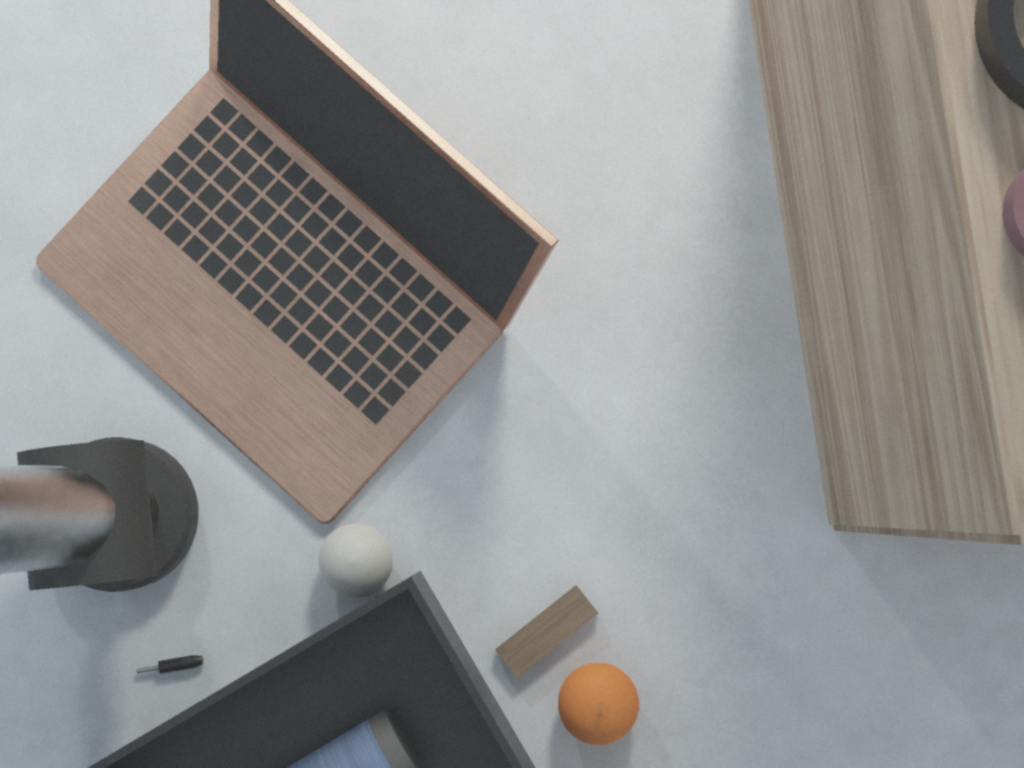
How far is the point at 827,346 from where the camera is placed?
122.9cm

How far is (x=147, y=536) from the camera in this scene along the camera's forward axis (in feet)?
3.932

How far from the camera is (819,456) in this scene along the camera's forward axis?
132.2 cm

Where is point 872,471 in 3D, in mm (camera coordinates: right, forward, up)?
(242, 1136, -59)

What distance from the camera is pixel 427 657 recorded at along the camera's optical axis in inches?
51.65

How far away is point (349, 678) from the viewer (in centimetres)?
131.1

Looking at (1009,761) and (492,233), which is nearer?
(492,233)

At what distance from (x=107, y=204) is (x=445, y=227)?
283 mm

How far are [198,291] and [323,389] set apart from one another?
0.125m

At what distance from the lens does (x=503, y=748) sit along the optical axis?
119.1 cm

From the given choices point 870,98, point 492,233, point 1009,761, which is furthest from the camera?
point 1009,761

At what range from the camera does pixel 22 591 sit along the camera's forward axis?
1319 millimetres

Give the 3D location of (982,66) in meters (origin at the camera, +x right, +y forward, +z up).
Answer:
(0.236, 0.850, 0.160)

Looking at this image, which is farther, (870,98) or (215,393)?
(215,393)

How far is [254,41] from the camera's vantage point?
1229mm

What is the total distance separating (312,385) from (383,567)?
155mm

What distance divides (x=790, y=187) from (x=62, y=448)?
0.568 meters
